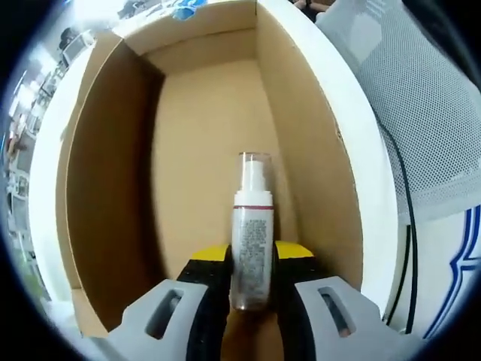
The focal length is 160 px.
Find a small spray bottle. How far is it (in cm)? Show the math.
Location: (252, 217)
Edges: (232, 231), (272, 232)
Apparent size = √((272 − 232)² + (232 − 231)²) = 40 px
Physical size ≈ 2.8 cm
Depth = focal length × physical size ÷ apparent size = 160 × 2.8 ÷ 40 = 11.2 cm
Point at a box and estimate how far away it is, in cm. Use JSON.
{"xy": [179, 95], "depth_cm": 16.1}
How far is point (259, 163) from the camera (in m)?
0.12
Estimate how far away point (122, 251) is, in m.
0.09
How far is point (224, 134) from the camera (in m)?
0.15
